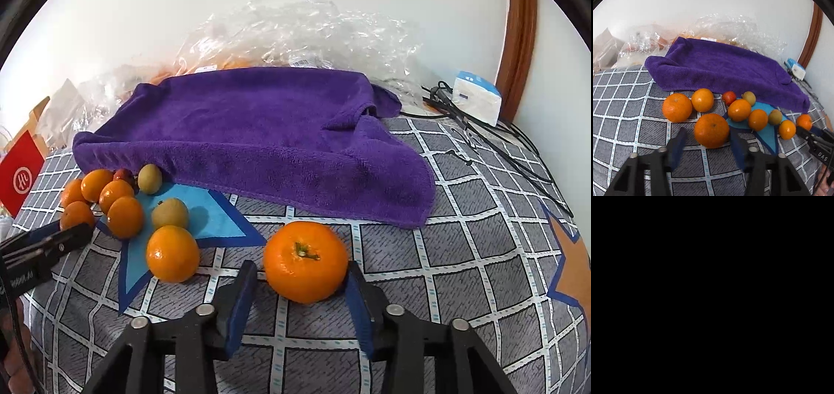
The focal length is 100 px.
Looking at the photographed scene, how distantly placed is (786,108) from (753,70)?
0.446ft

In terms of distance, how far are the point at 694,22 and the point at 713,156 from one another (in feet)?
1.341

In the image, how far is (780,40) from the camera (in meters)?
0.333

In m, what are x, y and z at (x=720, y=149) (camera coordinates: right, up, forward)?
(0.009, -0.062, 0.112)

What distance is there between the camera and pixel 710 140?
97 millimetres

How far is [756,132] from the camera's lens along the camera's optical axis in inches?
5.52

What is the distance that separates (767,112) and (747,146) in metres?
0.123

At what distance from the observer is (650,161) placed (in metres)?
0.052

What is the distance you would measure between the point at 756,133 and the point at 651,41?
34.4 centimetres

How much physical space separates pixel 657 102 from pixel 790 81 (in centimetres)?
33.7

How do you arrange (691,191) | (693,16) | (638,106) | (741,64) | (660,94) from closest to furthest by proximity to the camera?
(691,191) < (638,106) < (660,94) < (741,64) < (693,16)

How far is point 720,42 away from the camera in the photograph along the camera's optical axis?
303mm

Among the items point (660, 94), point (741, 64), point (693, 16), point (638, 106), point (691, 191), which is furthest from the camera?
point (693, 16)

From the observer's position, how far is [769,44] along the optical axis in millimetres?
368

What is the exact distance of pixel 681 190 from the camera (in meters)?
0.068

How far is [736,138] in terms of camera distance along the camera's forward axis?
9.1 cm

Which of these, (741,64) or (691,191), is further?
(741,64)

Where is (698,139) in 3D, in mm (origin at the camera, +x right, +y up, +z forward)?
(-15, -43, 101)

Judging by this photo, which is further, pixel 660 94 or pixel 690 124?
pixel 660 94

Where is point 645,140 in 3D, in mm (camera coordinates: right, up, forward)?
(-83, -51, 97)

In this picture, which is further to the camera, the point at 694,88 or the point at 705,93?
the point at 694,88

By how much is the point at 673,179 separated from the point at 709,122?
2.94 inches

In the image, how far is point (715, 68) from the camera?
23.1 cm
